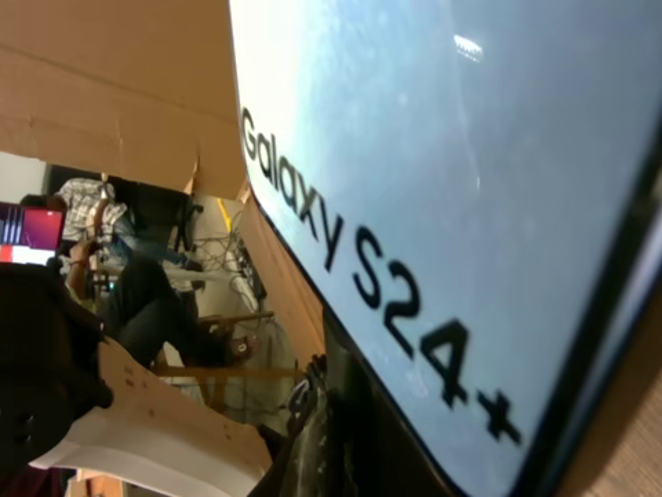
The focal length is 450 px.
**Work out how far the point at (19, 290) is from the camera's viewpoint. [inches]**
Its depth is about 9.8 inches.

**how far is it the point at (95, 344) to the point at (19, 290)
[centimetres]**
Around 5.2 centimetres, point to point.

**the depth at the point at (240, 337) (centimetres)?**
It's 242.9 centimetres away.

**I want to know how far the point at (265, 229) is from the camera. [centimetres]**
Estimated at 80.1 centimetres.

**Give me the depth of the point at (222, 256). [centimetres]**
Looks like 309.7 centimetres.

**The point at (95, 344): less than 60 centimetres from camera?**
yes

